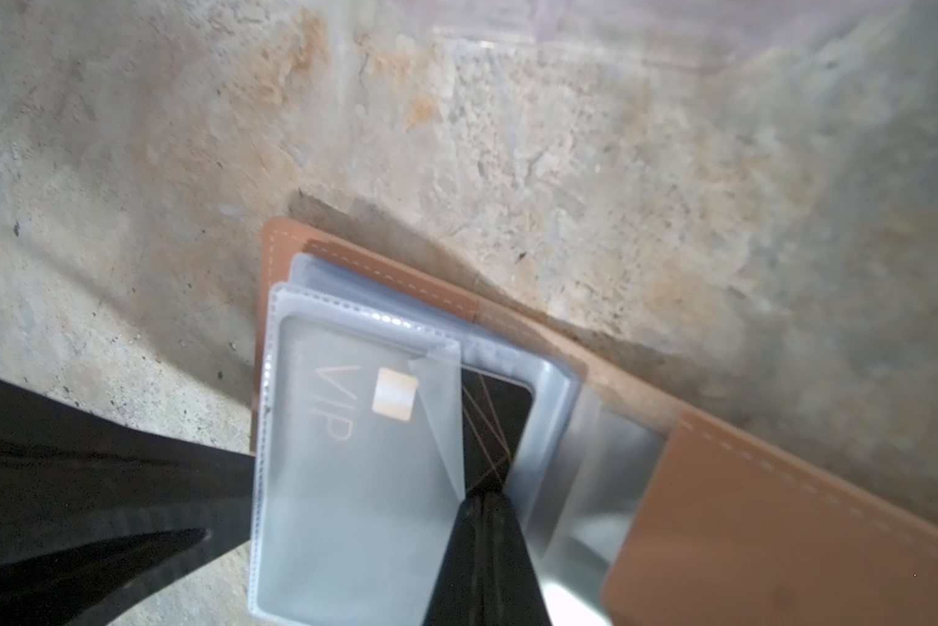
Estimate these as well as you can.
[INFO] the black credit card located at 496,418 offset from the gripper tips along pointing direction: 0.9 centimeters
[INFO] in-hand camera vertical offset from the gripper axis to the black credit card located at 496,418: 2.0 centimeters up
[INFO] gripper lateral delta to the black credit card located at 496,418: 0.4 centimeters to the right
